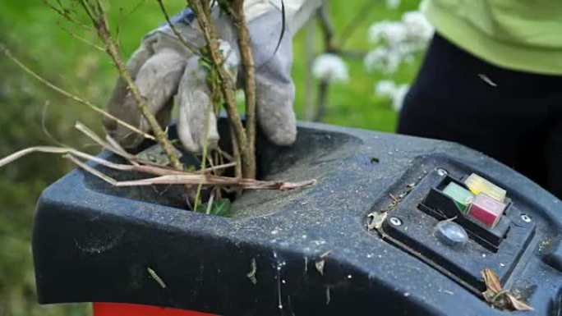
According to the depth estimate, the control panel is 88 centimetres from the camera.
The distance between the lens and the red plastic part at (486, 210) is 89 centimetres.
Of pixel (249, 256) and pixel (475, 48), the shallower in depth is pixel (249, 256).
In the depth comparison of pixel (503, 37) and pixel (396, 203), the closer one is pixel (396, 203).
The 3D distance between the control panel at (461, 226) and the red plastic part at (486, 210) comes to 2 centimetres.
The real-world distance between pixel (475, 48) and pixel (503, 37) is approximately 3 centimetres.
